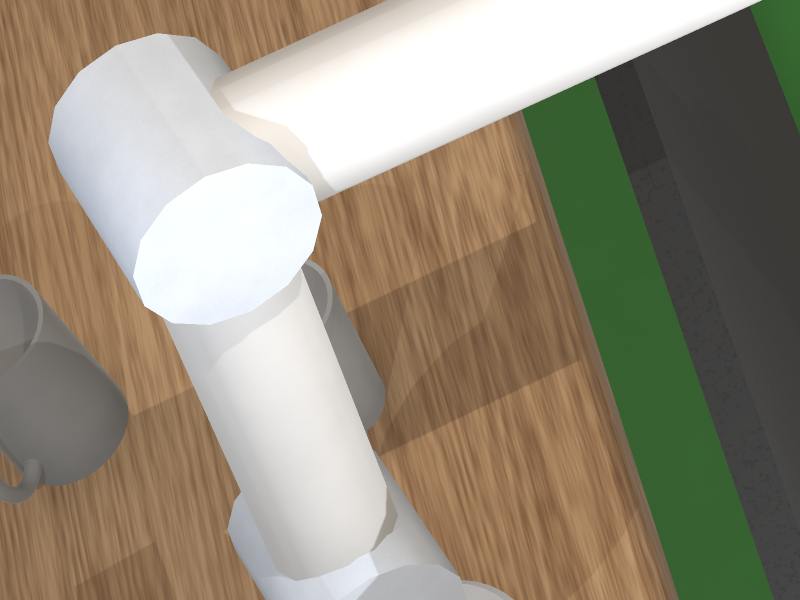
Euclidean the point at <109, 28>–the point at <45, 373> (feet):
1
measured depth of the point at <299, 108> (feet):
5
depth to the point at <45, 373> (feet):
6
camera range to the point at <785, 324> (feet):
6
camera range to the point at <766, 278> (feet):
6
